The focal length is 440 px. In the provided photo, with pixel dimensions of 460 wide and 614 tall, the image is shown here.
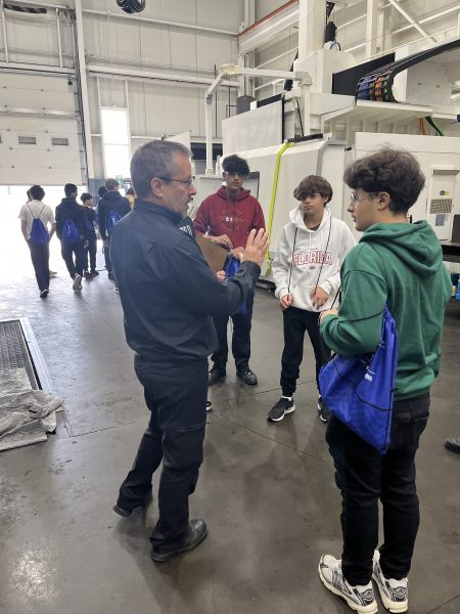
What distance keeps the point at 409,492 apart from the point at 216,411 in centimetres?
178

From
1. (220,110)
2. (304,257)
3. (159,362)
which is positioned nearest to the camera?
(159,362)

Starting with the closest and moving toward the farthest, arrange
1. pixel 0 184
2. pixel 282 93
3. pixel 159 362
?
pixel 159 362, pixel 282 93, pixel 0 184

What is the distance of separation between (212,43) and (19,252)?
8.19 m

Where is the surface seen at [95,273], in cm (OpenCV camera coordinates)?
(-256, -63, 841)

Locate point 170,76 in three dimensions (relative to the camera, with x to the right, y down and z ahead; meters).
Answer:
(-1.69, -6.50, 12.46)

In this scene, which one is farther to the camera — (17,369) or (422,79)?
(422,79)

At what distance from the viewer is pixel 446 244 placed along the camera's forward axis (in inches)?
202

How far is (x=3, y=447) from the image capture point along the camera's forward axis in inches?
102

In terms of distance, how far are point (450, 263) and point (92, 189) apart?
955cm

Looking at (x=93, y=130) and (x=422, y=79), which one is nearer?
(x=422, y=79)

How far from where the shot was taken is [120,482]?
2.31 m

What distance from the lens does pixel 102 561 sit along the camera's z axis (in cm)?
180

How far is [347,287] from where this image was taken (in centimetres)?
124

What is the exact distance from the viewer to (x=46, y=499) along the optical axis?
218 cm

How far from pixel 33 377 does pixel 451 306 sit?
498 centimetres

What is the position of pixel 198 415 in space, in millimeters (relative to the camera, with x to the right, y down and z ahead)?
(-120, 419, 1702)

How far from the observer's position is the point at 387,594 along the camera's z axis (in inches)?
61.5

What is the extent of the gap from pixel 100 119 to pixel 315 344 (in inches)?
448

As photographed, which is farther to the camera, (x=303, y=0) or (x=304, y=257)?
(x=303, y=0)

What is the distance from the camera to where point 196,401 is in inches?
66.0

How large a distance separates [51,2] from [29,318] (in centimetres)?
983

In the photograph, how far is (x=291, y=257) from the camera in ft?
9.07
